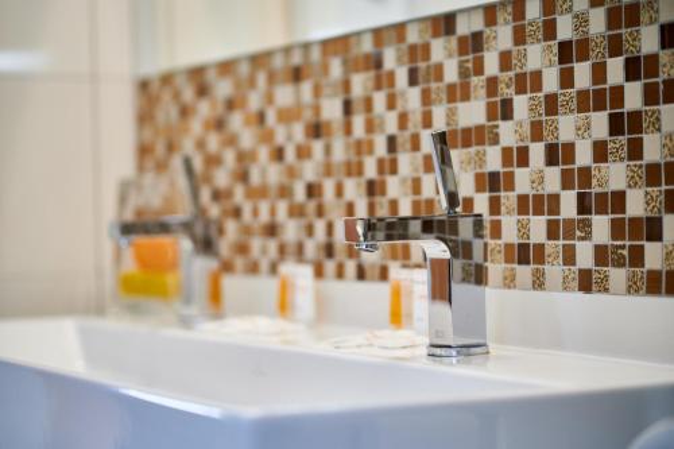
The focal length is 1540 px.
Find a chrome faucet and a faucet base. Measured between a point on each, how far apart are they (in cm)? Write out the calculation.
Chrome faucet: pixel (441, 262), depth ~ 125.8 cm
Faucet base: pixel (458, 351), depth ~ 125.1 cm
Gap in the image plane ~ 7.3 cm
Depth gap = 125.8 - 125.1 = 0.7 cm
Distance = sqrt(gap in the image plane**2 + depth gap**2) = sqrt(7.3**2 + 0.7**2) = 7.3 cm
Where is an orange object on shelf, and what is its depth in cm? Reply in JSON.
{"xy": [157, 254], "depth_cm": 167.8}
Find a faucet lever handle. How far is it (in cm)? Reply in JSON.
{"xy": [445, 173], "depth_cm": 125.4}
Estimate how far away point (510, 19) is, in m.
1.331
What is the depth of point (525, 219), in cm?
131.7
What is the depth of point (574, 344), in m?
1.272
